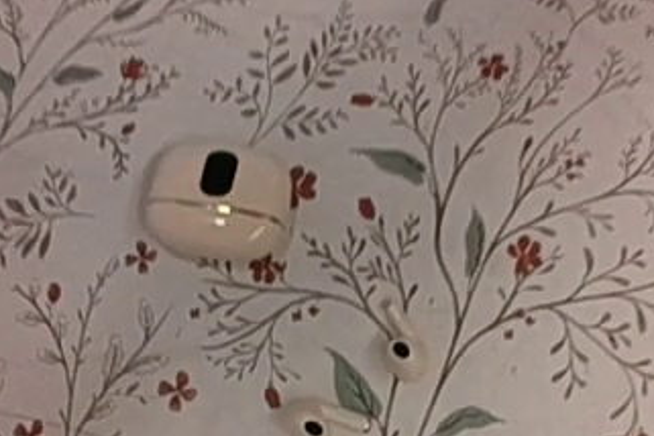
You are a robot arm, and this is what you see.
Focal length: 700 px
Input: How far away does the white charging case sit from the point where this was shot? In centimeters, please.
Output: 24.6 cm
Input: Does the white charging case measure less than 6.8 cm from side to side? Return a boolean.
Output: True
